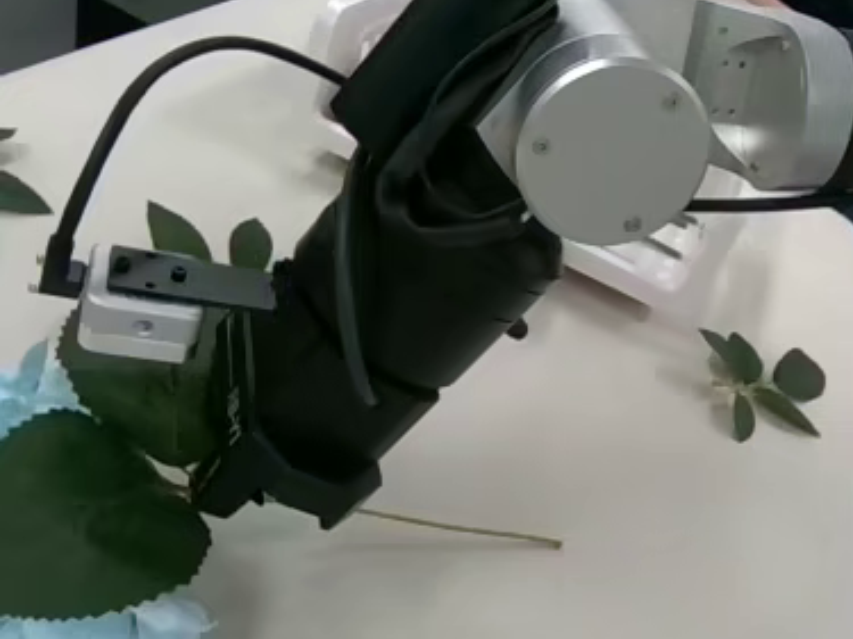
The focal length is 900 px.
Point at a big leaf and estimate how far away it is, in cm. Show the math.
Location: (78, 512)
Edge pixels: (104, 426), (104, 612)
Size in the image = 612 - 426 = 186 px
Actual size ~ 7.4 cm
Distance from the camera = focal length * actual size / size in the image = 900 * 7.4 / 186 = 35.8 cm
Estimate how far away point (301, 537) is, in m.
0.45
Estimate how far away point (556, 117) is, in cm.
25.5
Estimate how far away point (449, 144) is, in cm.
30.3
